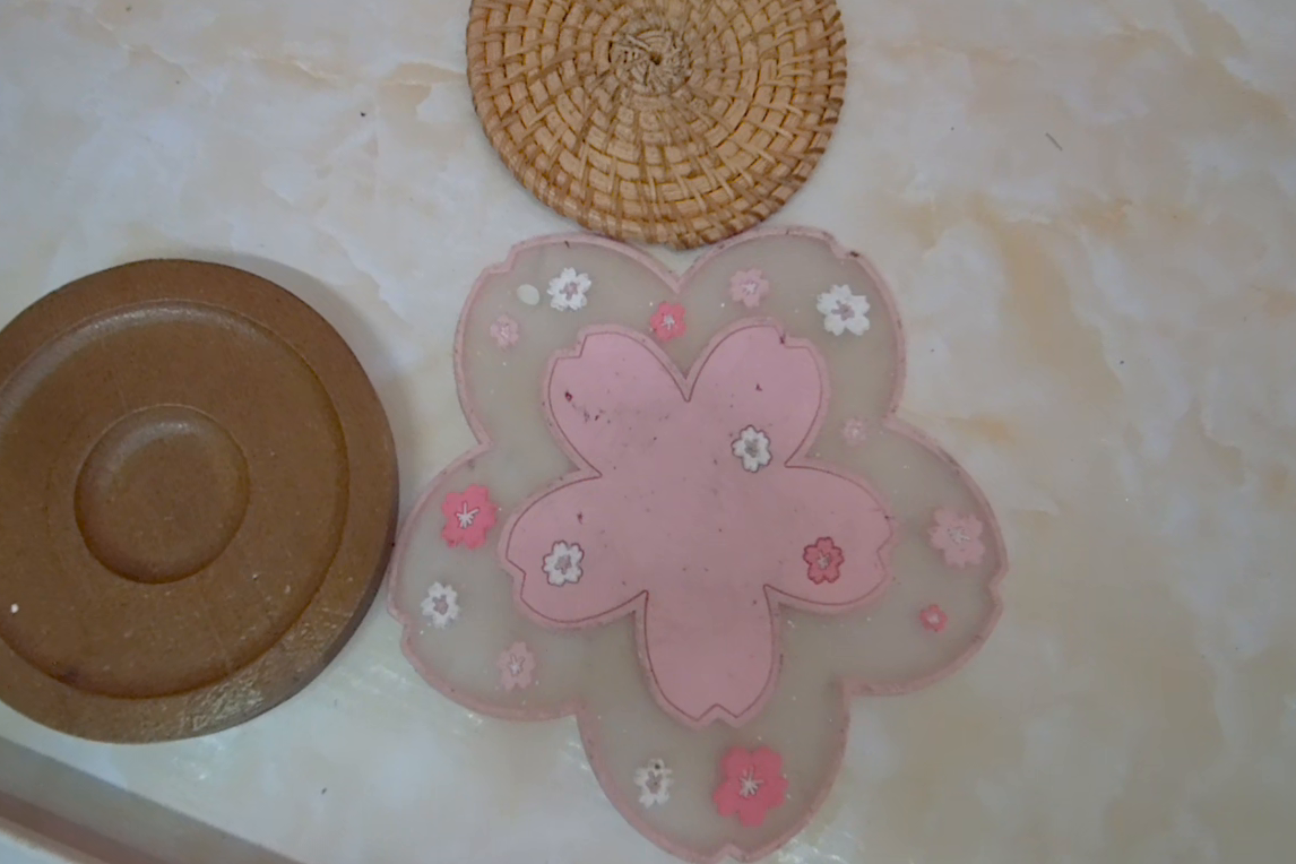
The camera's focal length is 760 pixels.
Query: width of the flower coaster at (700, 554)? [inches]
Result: 5.8 inches
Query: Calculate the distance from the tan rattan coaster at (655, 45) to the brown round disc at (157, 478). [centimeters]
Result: 17.6 centimeters
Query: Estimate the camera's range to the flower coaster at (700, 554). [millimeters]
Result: 194 millimeters
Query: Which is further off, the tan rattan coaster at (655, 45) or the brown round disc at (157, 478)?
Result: the tan rattan coaster
